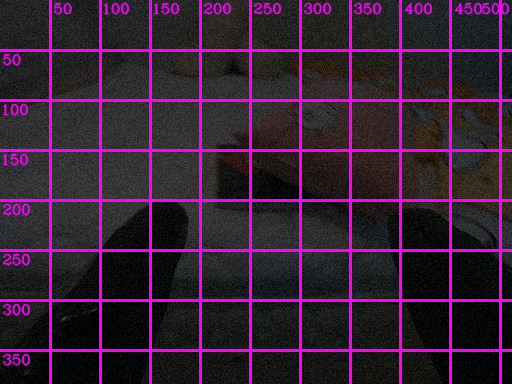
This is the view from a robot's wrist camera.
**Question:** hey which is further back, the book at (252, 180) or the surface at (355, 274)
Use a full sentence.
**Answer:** As for the book at (252, 180) and the surface at (355, 274), the farther away is the book at (252, 180).

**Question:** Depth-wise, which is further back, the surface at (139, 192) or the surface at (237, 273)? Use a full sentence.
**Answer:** Between the surface at (139, 192) and the surface at (237, 273), the object deeper in the scene is the surface at (139, 192).

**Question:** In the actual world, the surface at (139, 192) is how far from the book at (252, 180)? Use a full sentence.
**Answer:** The Euclidean distance from the surface at (139, 192) to the book at (252, 180) measures 177 millimetres.

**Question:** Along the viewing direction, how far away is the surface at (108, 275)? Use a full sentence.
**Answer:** Relative to the camera, the surface at (108, 275) sits at a depth of 62 millimetres.

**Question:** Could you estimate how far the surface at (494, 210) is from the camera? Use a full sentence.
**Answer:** The distance from the camera to the surface at (494, 210) comes out to 498 millimetres.

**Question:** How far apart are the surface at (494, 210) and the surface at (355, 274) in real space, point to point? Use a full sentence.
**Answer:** The Euclidean distance from the surface at (494, 210) to the surface at (355, 274) measures 249 millimetres.

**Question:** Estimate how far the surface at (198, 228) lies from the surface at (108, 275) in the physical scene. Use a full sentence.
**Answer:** The surface at (108, 275) and the surface at (198, 228) sit about 392 millimetres from each other.

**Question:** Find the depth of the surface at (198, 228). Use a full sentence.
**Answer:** The camera is separated from the surface at (198, 228) by 449 millimetres.

